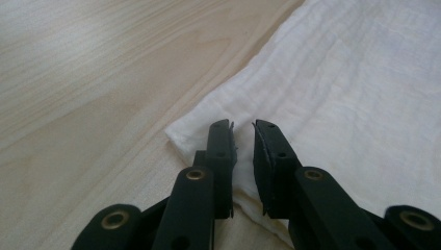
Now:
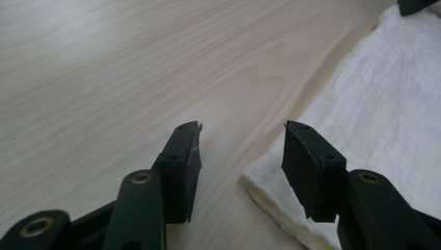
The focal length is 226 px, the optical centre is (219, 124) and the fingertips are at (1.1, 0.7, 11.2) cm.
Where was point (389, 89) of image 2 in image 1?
[343, 34]
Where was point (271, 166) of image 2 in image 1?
[196, 125]
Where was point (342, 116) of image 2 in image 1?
[281, 63]
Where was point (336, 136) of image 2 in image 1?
[274, 86]
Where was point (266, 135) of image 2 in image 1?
[202, 95]
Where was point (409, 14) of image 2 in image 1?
out of view
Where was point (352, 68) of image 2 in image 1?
[300, 16]
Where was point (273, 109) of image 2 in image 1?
[213, 70]
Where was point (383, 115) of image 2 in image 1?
[335, 61]
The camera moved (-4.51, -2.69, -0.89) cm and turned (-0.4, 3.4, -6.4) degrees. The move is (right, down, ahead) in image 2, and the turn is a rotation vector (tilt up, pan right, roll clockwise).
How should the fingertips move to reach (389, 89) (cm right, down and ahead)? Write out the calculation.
In image 1: (343, 34)
Lens distortion: small
Corrected for the turn = (343, 34) rotated by (0.4, -3.4, 6.4) degrees = (335, 48)
Parallax in x = 335 - 389 = -54 px
Pixels from centre = 335 - 219 = 116 px
Depth = (focal length * move right - pixels from centre * move ahead) / parallax = (226 * (-4.51) - 116 * (-0.89)) / (-54) = (-1019.26 - (-103.24)) / (-54) = -916.02 / (-54) = 17.0 cm
Right of the camera ≈ 13.0 cm
Down from the camera ≈ -2.7 cm
From the fingertips = (right, down, depth) - fingertips = (13.0, -2.7, 17.0) - (1.1, 0.7, 11.2) = (11.9, -3.4, 5.8) cm
Would closing now pinch that exact spot? no
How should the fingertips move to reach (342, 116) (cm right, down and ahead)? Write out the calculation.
In image 1: (281, 63)
Lens distortion: small
Corrected for the turn = (281, 63) rotated by (0.4, -3.4, 6.4) degrees = (273, 69)
Parallax in x = 273 - 342 = -69 px
Pixels from centre = 273 - 219 = 54 px
Depth = (focal length * move right - pixels from centre * move ahead) / parallax = (226 * (-4.51) - 54 * (-0.89)) / (-69) = (-1019.26 - (-48.06)) / (-69) = -971.2 / (-69) = 14.1 cm
Right of the camera = (x - centre x) * depth / focal length = (342 - 219) * 14.1 / 226 = 7.7 cm
Down from the camera = (y - centre y) * depth / focal length = (116 - 124) * 14.1 / 226 = -0.5 cm
From the fingertips = (right, down, depth) - fingertips = (7.7, -0.5, 14.1) - (1.1, 0.7, 11.2) = (6.6, -1.2, 2.9) cm
Would closing now pinch that exact spot? no
